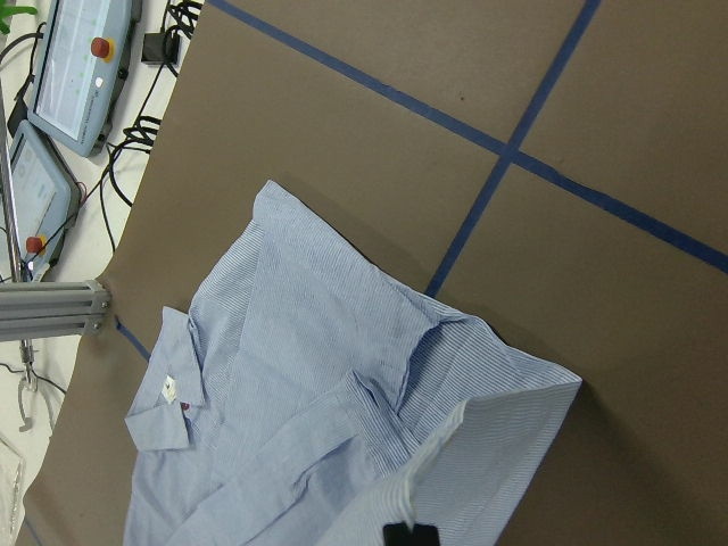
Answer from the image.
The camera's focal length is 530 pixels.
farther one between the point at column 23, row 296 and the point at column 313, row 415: point at column 23, row 296
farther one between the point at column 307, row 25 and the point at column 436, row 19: point at column 307, row 25
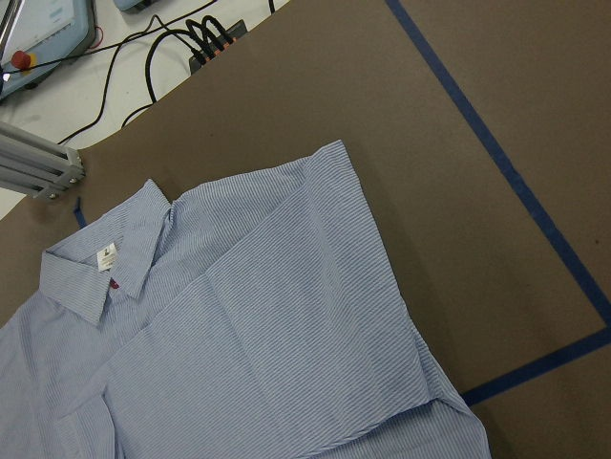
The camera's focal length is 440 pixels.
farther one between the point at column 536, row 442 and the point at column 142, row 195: point at column 142, row 195
